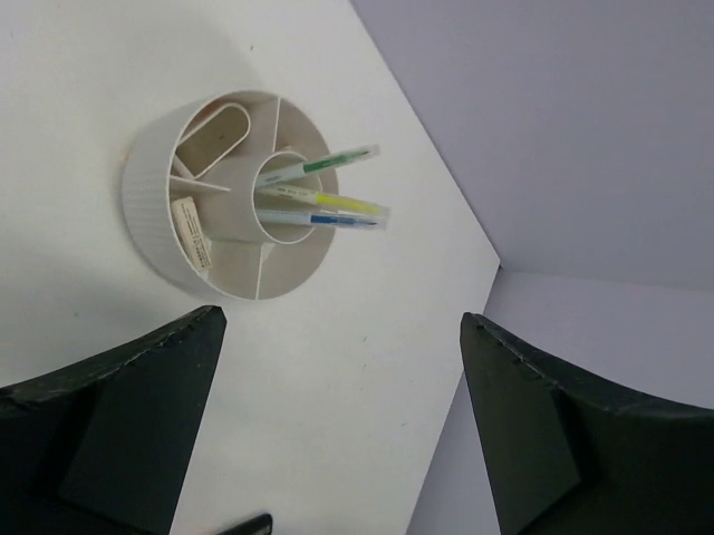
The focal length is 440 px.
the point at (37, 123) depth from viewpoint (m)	0.279
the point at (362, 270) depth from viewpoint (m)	0.538
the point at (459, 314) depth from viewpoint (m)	0.745
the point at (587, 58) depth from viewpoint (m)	0.417
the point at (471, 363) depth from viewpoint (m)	0.135
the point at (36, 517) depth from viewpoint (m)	0.070
